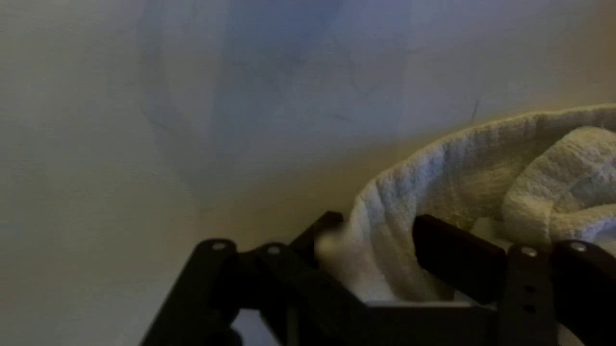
[INFO] estimated 3D distance, the spot at (42, 300) to the off-white ribbed towel near (457, 192): 0.199 m.
[INFO] camera-to-off-white ribbed towel near (457, 192) distance: 0.143 m.
[INFO] depth of the spot at (42, 160): 0.156 m.
[INFO] depth of the spot at (295, 34): 0.142 m.
[INFO] range to the spot at (379, 271): 0.143 m.
[INFO] the spot at (377, 320) z-depth: 0.079 m.
[INFO] camera depth of the spot at (42, 300): 0.172 m.
[INFO] real distance the spot at (442, 193) to the spot at (100, 28): 0.154 m.
